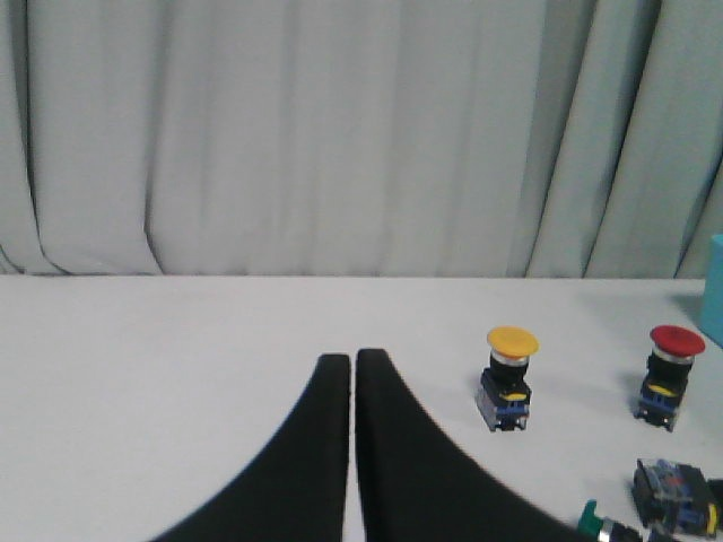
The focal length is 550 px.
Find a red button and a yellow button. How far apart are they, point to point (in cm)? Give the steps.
Red button: at (679, 341), depth ≈ 44.5 cm
Yellow button: at (513, 341), depth ≈ 43.3 cm
Difference across the image ≈ 13.5 cm
Depth difference = 44.5 - 43.3 = 1.2 cm
Distance = √(difference across the image² + depth difference²) = √(13.5² + 1.2²) = 13.6 cm
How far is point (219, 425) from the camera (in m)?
0.437
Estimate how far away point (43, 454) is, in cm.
40.1
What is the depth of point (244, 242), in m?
0.660
